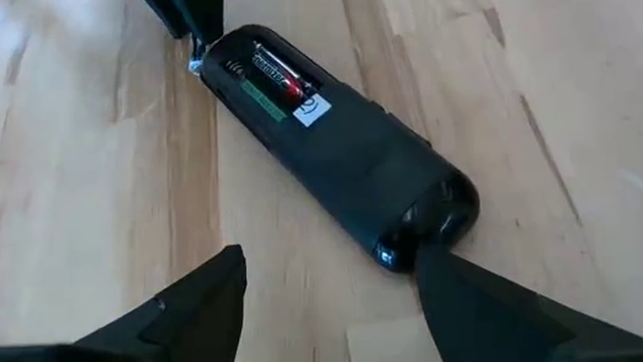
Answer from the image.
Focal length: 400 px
<question>Any idea how far the point at [347, 91] is from the black remote seen at [338, 145]? Answer in millimeters. Use a full sentence.</question>
<answer>A string stretched from the point at [347, 91] to the black remote seen at [338, 145] would measure 26 millimeters.</answer>
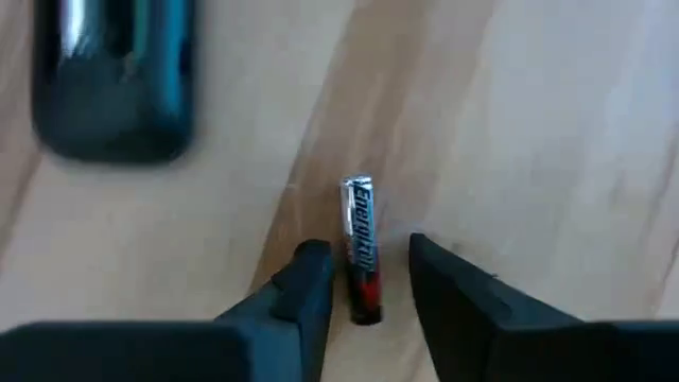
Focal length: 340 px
<question>Any idea how far the battery seen at [361, 249] is from the point at [474, 335]? Answer in millimeters. Use a full sentence.</question>
<answer>A string stretched from the battery seen at [361, 249] to the point at [474, 335] would measure 35 millimeters.</answer>
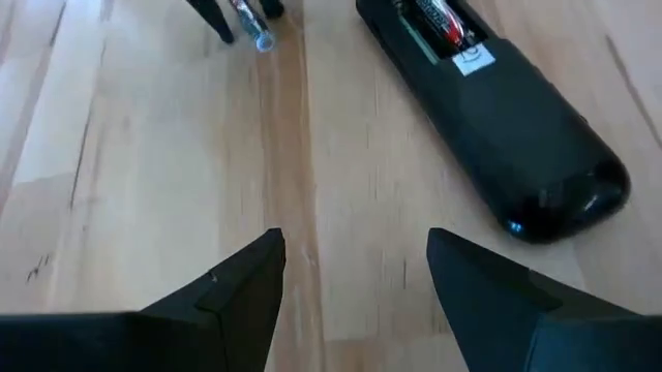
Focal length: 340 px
<question>Any idea how far the point at [330, 258] is from the point at [559, 87]? Answer in millimeters. Use a full sentence.</question>
<answer>A string stretched from the point at [330, 258] to the point at [559, 87] would measure 113 millimeters.</answer>
